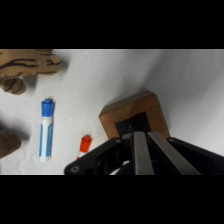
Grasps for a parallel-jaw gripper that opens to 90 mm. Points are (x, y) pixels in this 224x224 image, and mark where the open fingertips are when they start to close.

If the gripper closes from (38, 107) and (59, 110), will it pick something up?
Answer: No

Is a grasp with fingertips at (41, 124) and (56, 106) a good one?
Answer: No

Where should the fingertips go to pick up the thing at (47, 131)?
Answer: [[37, 128], [57, 133]]

